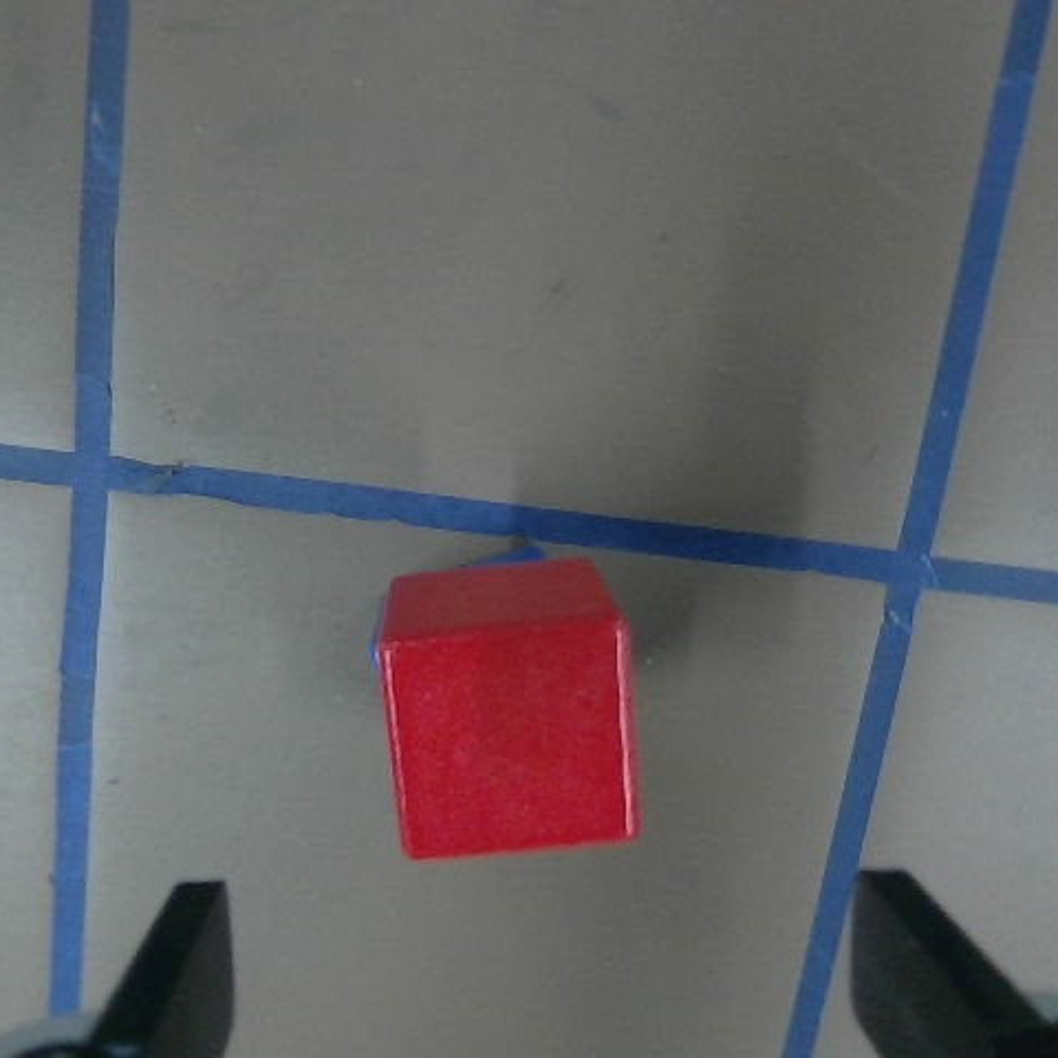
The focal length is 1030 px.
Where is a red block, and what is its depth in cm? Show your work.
Position in the image: (505, 660)
Opposite edges: (389, 717), (631, 697)
Size in pixels = √((631 - 389)² + (717 - 697)²) = 243 px
Physical size ≈ 4.9 cm
Depth = focal length · physical size / size in pixels = 1030 · 4.9 / 243 = 20.8 cm
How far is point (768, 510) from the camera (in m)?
0.29
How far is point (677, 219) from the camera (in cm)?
27.6
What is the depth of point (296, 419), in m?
0.29
